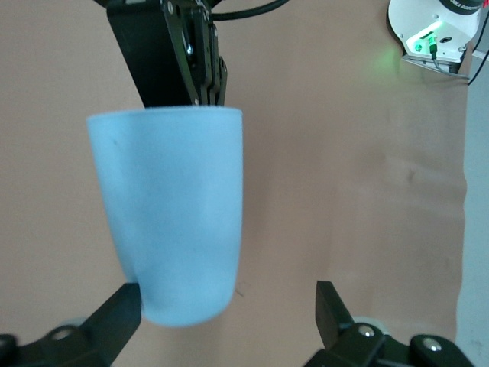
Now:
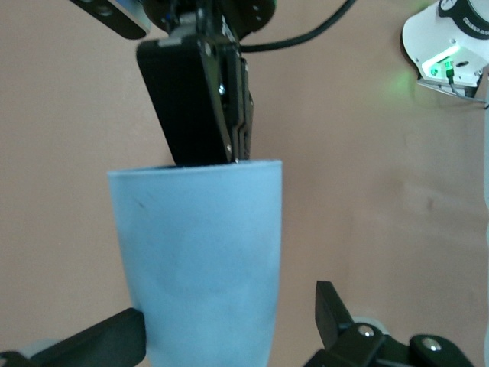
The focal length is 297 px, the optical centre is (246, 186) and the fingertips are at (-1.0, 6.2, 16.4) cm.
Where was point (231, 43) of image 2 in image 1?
[198, 7]
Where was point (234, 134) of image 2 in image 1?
[203, 92]
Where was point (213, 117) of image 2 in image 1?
[179, 72]
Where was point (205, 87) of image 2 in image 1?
[169, 42]
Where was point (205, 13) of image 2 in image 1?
out of view
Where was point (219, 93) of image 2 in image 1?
[186, 52]
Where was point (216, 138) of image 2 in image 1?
[183, 93]
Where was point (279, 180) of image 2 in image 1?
[238, 126]
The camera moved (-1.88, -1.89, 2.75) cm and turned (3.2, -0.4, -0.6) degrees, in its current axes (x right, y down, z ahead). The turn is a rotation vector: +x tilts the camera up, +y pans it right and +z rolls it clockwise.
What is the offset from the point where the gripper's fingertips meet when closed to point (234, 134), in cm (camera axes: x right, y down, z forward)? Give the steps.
Same point in image 1: (203, 92)
Lens distortion: small
Without the rotation = (203, 92) rotated by (-3.2, 0.4, 0.6) degrees = (207, 110)
Parallax in x = 207 - 234 = -27 px
Pixels from centre = 207 - 246 = -39 px
Depth = (focal length * move right - pixels from centre * move ahead) / parallax = (297 * (-1.88) - (-39) * 2.75) / (-27) = (-558.36 - (-107.25)) / (-27) = -451.11 / (-27) = 16.7 cm
Right of the camera = (x - centre x) * depth / focal length = (234 - 246) * 16.7 / 297 = -0.7 cm
Down from the camera = (y - centre y) * depth / focal length = (134 - 186) * 16.7 / 297 = -2.9 cm
Offset = (right, down, depth) - fingertips = (-0.7, -2.9, 16.7) - (-1.0, 6.2, 16.4) = (0.3, -9.1, 0.3) cm
Between the fingers? no
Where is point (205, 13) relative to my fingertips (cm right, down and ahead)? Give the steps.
Same point in image 1: out of view, so can't triangulate
Depth: about 16.1 cm
Right of the camera = (x - centre x) * depth / focal length = (205 - 246) * 16.1 / 297 = -2.2 cm
Down from the camera = (y - centre y) * depth / focal length = (13 - 186) * 16.1 / 297 = -9.4 cm
Offset = (right, down, depth) - fingertips = (-2.2, -9.4, 16.1) - (-1.0, 6.2, 16.4) = (-1.2, -15.6, -0.3) cm
Between the fingers? no
